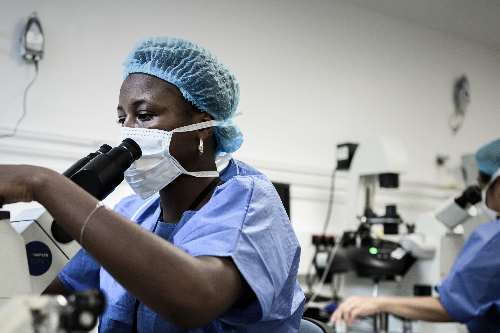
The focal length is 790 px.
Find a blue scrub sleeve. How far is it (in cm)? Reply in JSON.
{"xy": [249, 246], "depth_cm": 101.2}
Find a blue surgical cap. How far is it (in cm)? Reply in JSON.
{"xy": [192, 80], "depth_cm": 118.4}
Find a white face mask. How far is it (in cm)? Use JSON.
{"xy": [160, 158], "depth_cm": 119.1}
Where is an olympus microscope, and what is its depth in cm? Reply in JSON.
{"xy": [396, 246], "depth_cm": 200.4}
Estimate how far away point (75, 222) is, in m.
0.943
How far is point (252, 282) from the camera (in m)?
0.993
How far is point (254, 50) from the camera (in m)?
2.153
